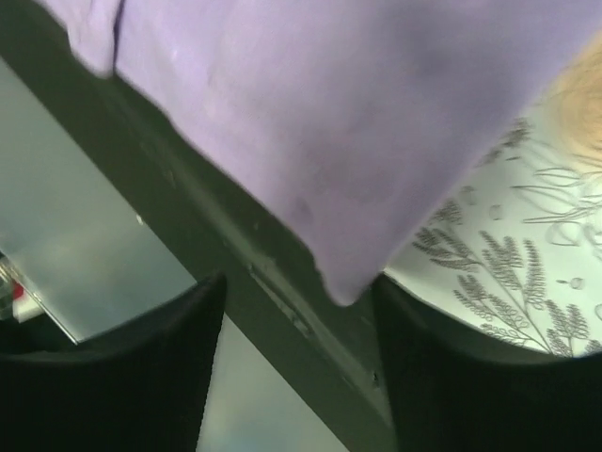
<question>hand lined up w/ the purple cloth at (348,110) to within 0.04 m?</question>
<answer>nope</answer>
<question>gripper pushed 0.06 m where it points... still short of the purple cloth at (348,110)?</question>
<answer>nope</answer>
